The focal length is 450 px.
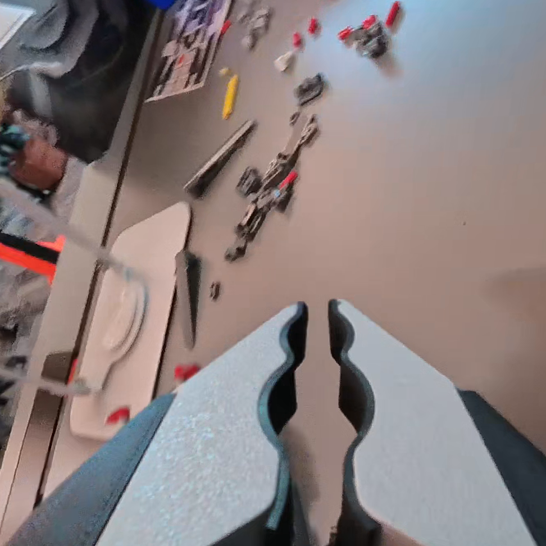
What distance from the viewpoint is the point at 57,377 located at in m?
0.569

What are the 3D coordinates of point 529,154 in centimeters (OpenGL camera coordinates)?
(11.9, 5.2, -20.9)

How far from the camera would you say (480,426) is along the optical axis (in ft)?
0.257

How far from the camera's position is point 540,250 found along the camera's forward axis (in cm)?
18.6

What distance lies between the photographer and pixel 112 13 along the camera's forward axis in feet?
2.374

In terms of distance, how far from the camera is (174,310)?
1.339 feet

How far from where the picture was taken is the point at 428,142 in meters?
0.259

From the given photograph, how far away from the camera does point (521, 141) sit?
215 millimetres

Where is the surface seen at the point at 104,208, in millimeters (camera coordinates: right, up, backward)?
(-214, 75, -640)

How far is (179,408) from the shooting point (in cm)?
8.9

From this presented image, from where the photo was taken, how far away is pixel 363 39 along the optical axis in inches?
12.99

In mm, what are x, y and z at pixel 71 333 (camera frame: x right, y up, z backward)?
(-243, -81, -578)
